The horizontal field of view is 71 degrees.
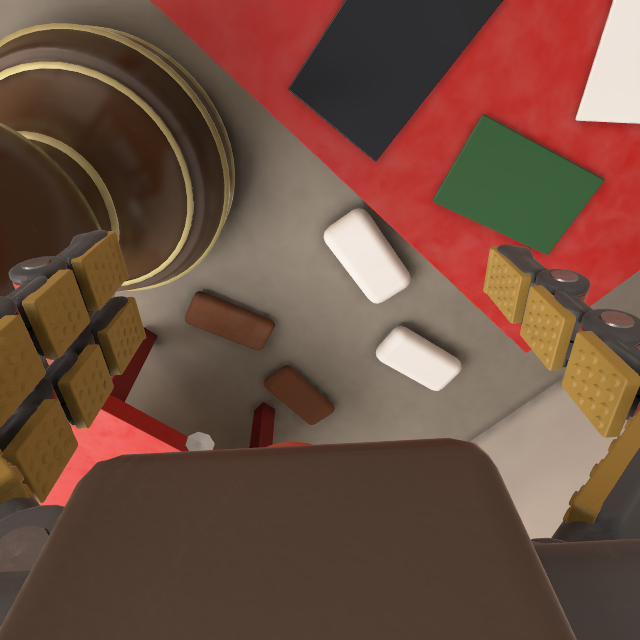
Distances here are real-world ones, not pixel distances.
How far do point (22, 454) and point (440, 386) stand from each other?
1.340m

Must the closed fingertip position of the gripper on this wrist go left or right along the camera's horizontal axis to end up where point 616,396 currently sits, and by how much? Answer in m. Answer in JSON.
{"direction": "right", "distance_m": 0.070}

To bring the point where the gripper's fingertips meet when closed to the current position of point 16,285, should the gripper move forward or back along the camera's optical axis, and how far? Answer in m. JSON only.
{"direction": "back", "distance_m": 0.041}

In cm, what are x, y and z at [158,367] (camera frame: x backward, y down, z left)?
(-136.2, 14.5, 49.3)

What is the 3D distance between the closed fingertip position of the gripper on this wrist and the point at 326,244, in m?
1.020

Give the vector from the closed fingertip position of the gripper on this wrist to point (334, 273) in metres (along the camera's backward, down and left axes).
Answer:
(-1.048, -0.110, -0.044)

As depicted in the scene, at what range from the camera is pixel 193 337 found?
1309 mm

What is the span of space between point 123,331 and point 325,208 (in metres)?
1.007

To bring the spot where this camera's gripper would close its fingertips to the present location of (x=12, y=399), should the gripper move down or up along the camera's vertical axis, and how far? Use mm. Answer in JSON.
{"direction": "down", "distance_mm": 35}

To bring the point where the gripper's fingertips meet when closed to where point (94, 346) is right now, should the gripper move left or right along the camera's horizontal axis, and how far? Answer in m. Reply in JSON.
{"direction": "left", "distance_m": 0.067}

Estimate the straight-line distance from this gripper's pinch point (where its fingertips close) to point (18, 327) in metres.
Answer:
0.094

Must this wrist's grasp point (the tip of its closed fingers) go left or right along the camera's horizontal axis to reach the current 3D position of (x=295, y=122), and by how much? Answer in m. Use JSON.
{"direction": "left", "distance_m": 0.026}

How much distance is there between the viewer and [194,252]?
98.8 cm

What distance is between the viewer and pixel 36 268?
5.01 inches

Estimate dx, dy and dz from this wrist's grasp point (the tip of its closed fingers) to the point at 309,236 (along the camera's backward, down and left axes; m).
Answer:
(-0.990, -0.200, 0.023)

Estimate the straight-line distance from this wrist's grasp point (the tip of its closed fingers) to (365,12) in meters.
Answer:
0.463

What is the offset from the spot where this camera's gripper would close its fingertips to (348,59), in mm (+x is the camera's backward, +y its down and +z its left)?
(-349, -286, -37)

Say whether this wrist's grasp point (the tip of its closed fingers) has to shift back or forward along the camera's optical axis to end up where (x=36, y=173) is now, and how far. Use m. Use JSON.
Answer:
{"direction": "forward", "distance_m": 0.312}

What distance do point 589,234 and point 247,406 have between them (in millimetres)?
1101

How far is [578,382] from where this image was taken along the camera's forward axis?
0.114 m
